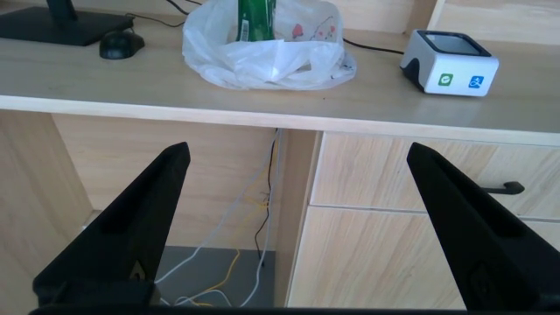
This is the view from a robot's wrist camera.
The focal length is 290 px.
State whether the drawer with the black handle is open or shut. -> The drawer is shut.
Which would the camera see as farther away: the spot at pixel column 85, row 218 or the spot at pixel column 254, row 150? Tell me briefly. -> I'd go with the spot at pixel column 85, row 218.
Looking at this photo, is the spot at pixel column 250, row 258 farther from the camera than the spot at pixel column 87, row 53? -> Yep.
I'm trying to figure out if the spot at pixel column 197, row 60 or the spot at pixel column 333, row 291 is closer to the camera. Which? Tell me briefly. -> The spot at pixel column 197, row 60, by the look of it.
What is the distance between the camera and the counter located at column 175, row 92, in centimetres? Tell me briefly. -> Estimated at 35 cm.
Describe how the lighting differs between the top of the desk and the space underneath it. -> The desktop is fairly evenly lit, while the space underneath is dimmer, especially near the floor.
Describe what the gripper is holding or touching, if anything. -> The gripper isn't holding or touching anything; its black fingers are apart with nothing between them.
